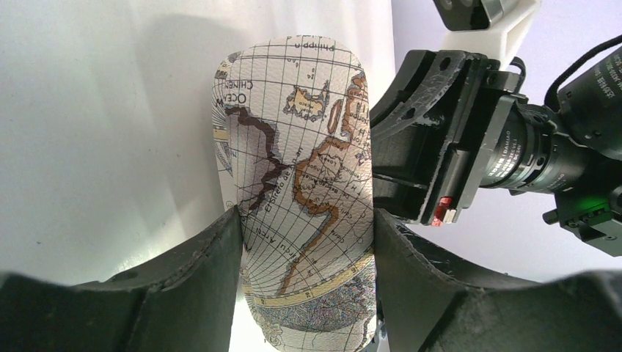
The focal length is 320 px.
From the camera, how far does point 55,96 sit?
105mm

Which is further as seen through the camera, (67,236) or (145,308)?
(67,236)

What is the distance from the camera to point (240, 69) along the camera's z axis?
4.72 inches

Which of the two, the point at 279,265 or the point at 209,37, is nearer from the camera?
the point at 279,265

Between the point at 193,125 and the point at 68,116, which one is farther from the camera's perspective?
the point at 193,125

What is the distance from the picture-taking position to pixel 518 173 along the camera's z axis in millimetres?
196

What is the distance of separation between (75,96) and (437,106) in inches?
6.57

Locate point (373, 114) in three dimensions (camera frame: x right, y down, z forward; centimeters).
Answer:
(3.6, -3.8, 18.8)

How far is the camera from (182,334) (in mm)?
76

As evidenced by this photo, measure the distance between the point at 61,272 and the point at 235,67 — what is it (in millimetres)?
94

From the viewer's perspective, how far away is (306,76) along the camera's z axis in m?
0.118

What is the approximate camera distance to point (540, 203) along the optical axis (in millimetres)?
678

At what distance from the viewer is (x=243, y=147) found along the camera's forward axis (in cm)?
12.3

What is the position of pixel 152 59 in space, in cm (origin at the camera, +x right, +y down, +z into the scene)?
(-7.1, -5.3, 13.8)

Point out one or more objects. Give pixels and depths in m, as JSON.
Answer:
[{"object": "open map-print case", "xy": [301, 184], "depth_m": 0.126}]

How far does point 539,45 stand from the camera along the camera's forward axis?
1.913 feet

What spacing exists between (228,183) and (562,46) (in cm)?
69.8

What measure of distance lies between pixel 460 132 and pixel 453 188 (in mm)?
32
